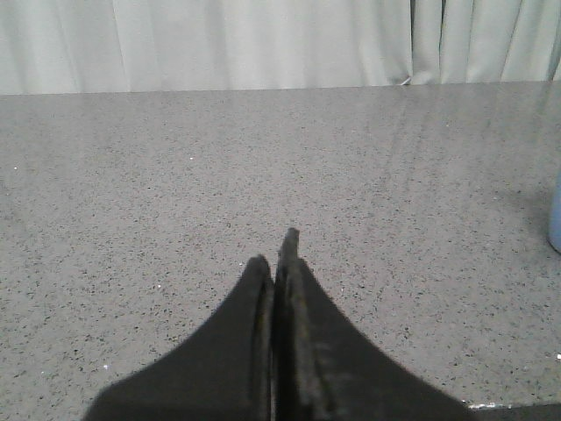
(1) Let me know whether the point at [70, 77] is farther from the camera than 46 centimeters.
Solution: Yes.
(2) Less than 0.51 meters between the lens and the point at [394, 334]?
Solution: Yes.
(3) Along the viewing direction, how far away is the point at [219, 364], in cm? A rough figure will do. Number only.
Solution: 6
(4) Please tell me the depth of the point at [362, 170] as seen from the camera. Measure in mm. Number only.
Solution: 538
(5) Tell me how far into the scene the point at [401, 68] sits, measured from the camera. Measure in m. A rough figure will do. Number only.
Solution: 0.81
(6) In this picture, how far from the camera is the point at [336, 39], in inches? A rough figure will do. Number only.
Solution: 31
